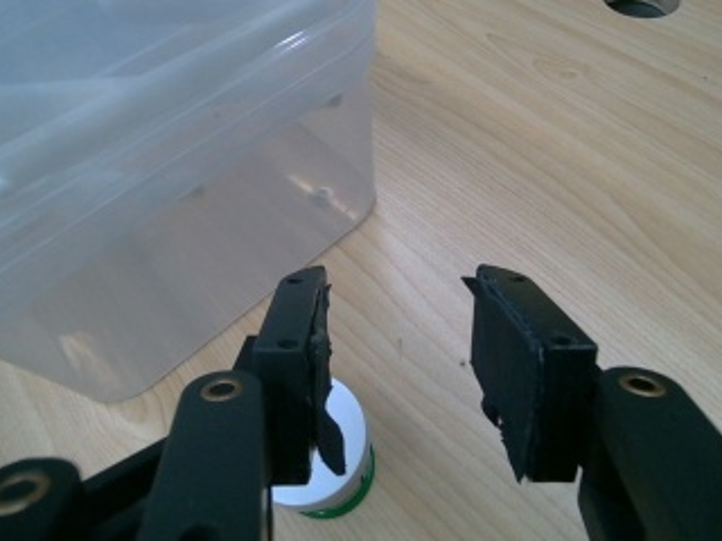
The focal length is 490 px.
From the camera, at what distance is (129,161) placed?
0.14 meters

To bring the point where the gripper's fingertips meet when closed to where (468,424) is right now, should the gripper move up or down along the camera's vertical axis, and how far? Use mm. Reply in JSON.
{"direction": "down", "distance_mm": 55}

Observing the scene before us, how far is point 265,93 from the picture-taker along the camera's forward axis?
152 mm

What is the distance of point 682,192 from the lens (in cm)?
24.6

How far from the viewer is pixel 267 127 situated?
159mm

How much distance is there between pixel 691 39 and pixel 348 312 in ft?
0.92

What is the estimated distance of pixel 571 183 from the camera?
254 millimetres

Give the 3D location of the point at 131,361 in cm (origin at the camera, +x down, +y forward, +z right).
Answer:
(3.7, 19.6, -9.2)

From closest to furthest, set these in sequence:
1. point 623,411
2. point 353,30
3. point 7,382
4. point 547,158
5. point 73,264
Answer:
1. point 623,411
2. point 73,264
3. point 353,30
4. point 7,382
5. point 547,158

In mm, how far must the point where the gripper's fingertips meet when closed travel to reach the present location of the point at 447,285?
121

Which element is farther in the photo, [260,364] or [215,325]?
[215,325]

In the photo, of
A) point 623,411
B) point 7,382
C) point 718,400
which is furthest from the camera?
point 7,382

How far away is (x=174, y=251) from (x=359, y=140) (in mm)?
88

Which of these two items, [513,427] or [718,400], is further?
[718,400]

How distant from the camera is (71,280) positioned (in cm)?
14.8

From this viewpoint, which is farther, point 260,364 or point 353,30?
point 353,30

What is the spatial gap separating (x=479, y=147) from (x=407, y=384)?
0.463 feet

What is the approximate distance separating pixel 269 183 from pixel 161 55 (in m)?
0.06

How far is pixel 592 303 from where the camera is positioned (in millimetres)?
219

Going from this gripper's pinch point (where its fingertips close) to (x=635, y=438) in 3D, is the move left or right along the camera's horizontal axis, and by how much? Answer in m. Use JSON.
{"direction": "right", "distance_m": 0.024}

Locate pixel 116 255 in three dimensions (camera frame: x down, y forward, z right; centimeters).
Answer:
(-0.5, 15.3, -7.7)

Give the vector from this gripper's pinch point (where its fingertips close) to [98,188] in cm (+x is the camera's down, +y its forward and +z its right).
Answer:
(-2.9, 2.3, -8.1)

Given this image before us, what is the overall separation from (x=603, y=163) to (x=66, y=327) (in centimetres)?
25.8

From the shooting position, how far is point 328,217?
0.23 m

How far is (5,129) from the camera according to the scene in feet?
0.39

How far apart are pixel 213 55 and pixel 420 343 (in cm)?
13.9

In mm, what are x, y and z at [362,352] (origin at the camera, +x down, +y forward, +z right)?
(36, 215, 0)
